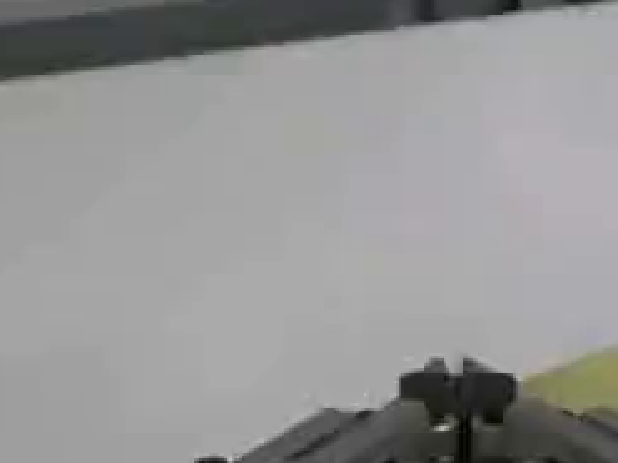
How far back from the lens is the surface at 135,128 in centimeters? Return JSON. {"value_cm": 52.3}
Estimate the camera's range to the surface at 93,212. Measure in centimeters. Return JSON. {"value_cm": 44.7}
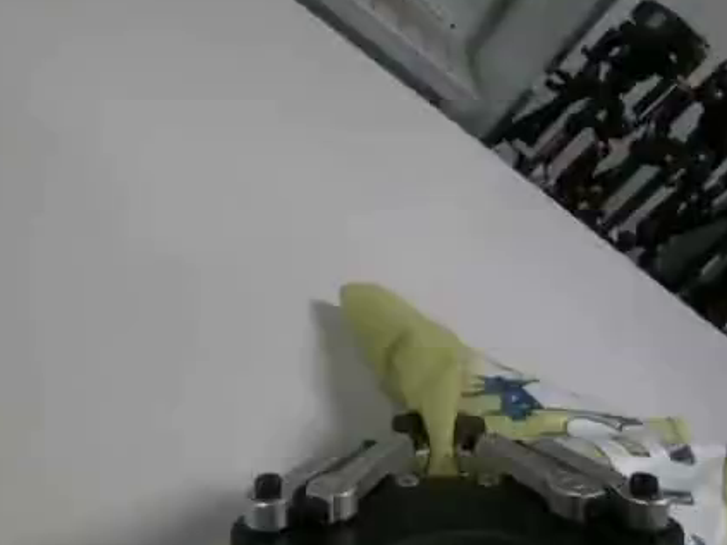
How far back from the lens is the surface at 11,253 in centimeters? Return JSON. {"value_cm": 17.9}
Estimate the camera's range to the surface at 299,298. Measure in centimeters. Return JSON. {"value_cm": 24.6}
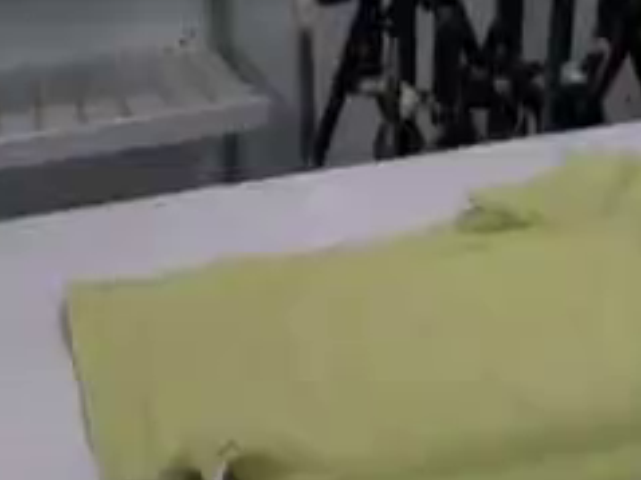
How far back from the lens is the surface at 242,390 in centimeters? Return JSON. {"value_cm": 43.6}
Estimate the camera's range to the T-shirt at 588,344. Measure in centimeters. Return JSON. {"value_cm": 47.0}
